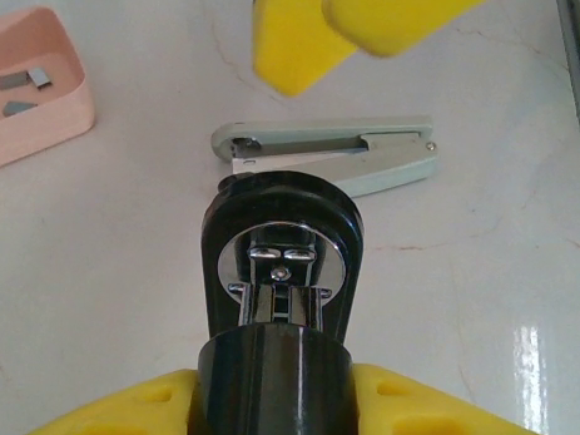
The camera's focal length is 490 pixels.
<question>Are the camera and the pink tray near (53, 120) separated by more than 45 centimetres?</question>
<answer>no</answer>
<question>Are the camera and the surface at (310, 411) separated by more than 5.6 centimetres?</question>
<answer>yes</answer>
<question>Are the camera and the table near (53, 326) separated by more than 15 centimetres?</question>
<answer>yes</answer>
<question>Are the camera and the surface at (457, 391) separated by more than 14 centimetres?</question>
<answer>yes</answer>
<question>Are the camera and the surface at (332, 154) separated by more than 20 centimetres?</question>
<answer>yes</answer>
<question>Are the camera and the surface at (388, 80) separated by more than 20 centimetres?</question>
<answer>yes</answer>
